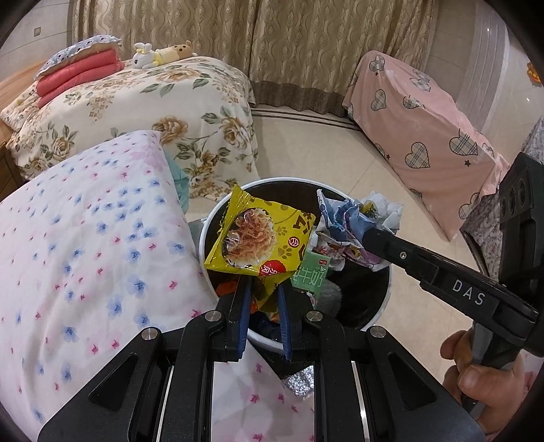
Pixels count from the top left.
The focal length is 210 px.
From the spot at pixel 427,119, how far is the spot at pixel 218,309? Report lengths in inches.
Approximately 59.0 inches.
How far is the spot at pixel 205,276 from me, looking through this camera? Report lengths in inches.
That's 6.2 inches.
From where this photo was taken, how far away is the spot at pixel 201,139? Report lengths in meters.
Maybe 0.727 meters.
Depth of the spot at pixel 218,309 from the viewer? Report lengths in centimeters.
Close to 8.7 centimeters.
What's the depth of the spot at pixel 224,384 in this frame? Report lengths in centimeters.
10.1 centimeters or so.
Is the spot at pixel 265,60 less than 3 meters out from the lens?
yes
